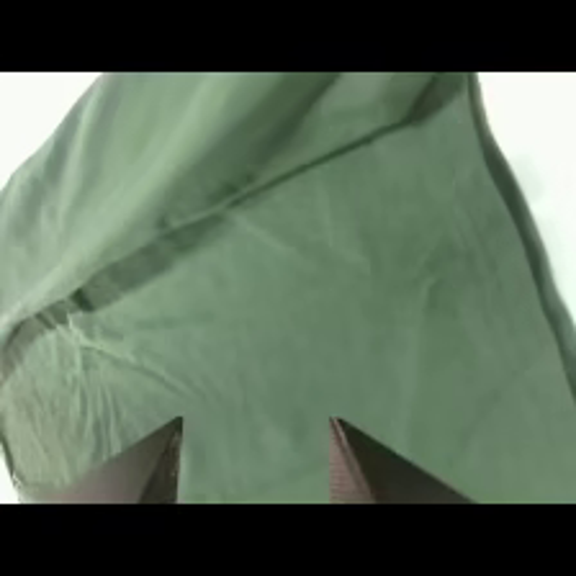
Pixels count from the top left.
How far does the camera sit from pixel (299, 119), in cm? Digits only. 27.5
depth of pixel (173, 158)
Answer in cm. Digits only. 33.2
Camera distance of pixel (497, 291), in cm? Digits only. 22.4
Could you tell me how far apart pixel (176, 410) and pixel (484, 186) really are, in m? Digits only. 0.219
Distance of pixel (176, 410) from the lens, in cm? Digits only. 35.9
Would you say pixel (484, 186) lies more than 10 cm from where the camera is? Yes
